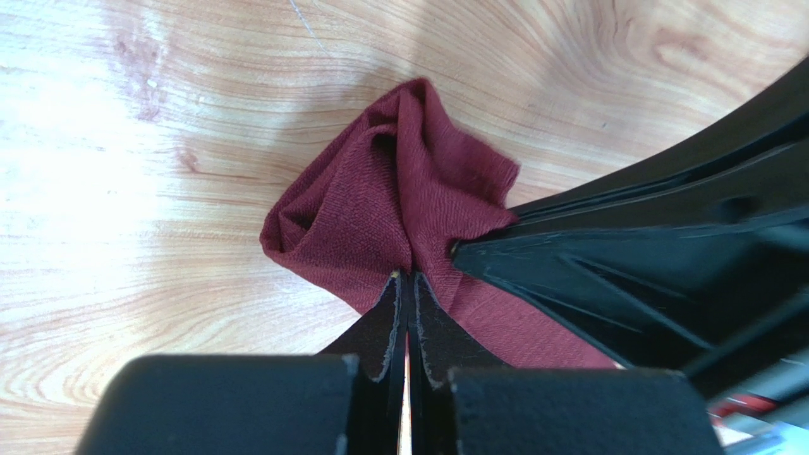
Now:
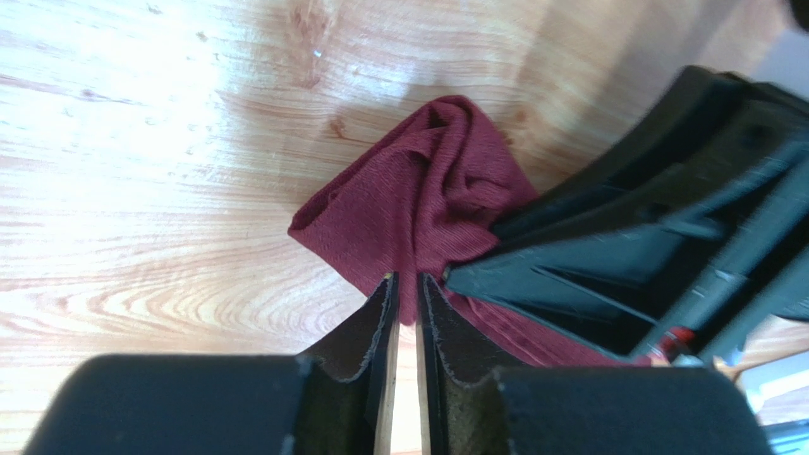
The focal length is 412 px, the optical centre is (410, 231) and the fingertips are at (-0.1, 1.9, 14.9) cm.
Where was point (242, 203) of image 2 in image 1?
[83, 253]
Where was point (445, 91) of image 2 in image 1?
[307, 116]
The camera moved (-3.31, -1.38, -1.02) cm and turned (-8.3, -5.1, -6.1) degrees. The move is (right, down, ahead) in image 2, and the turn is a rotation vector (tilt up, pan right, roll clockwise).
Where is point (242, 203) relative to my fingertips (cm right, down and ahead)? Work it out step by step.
In image 1: (83, 253)
Lens distortion: small
With the camera's turn undone = (83, 253) rotated by (8.3, 5.1, 6.1) degrees = (139, 163)
Shift in x = 139 - 242 = -103 px
Pixels from centre = 139 - 410 = -271 px
Depth = (focal length * move right - pixels from centre * move ahead) / shift = (412 * (-3.31) - (-271) * (-1.02)) / (-103) = (-1363.72 - 276.42) / (-103) = -1640.14 / (-103) = 15.9 cm
Right of the camera = (x - centre x) * depth / focal length = (242 - 410) * 15.9 / 412 = -6.5 cm
Down from the camera = (y - centre y) * depth / focal length = (203 - 231) * 15.9 / 412 = -1.1 cm
From the fingertips = (right, down, depth) - fingertips = (-6.5, -1.1, 15.9) - (-0.1, 1.9, 14.9) = (-6.4, -3.0, 1.0) cm
Would closing now pinch that exact spot? no
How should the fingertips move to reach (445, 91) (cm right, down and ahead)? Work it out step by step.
In image 1: (307, 116)
Lens distortion: small
With the camera's turn undone = (307, 116) rotated by (8.3, 5.1, 6.1) degrees = (357, 42)
Shift in x = 357 - 445 = -88 px
Pixels from centre = 357 - 410 = -53 px
Depth = (focal length * move right - pixels from centre * move ahead) / shift = (412 * (-3.31) - (-53) * (-1.02)) / (-88) = (-1363.72 - 54.06) / (-88) = -1417.78 / (-88) = 16.1 cm
Right of the camera = (x - centre x) * depth / focal length = (445 - 410) * 16.1 / 412 = 1.4 cm
Down from the camera = (y - centre y) * depth / focal length = (91 - 231) * 16.1 / 412 = -5.5 cm
From the fingertips = (right, down, depth) - fingertips = (1.4, -5.5, 16.1) - (-0.1, 1.9, 14.9) = (1.5, -7.4, 1.2) cm
Would closing now pinch that exact spot? no
